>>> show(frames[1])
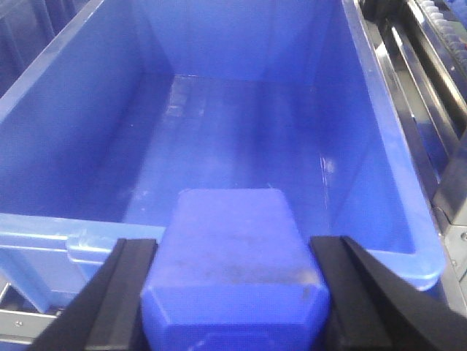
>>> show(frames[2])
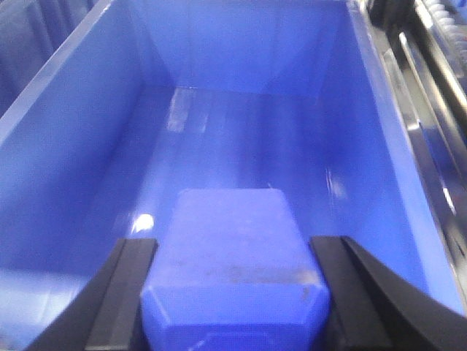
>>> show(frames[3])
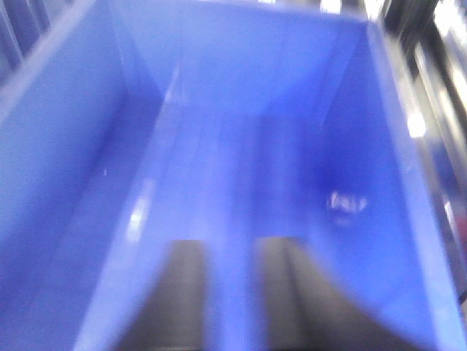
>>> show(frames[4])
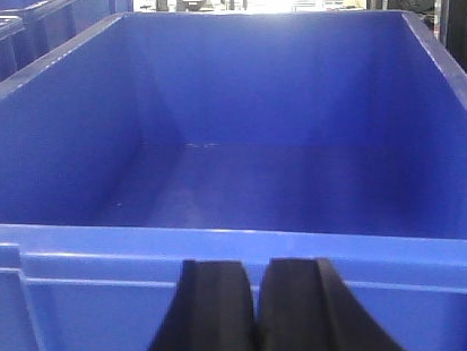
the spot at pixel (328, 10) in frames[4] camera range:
65.9cm
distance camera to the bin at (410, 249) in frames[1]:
24.7cm
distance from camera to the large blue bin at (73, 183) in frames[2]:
42.0cm
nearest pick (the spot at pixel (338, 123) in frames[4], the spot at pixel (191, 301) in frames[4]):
the spot at pixel (191, 301) in frames[4]
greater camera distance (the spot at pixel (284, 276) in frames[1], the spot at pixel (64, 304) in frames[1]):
the spot at pixel (64, 304) in frames[1]
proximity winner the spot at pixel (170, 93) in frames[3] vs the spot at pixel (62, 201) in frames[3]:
the spot at pixel (62, 201) in frames[3]
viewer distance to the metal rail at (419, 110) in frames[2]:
69.2cm
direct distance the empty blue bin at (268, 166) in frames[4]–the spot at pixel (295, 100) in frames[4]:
9.4cm
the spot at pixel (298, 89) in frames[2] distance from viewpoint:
63.0cm
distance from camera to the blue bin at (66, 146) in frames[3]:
39.8cm
